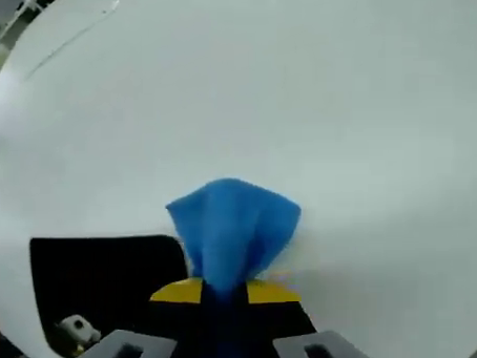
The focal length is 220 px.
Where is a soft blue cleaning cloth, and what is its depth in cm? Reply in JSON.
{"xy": [234, 225], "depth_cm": 10.1}
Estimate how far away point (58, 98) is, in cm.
25.1
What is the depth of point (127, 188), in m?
0.180
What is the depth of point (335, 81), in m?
0.150
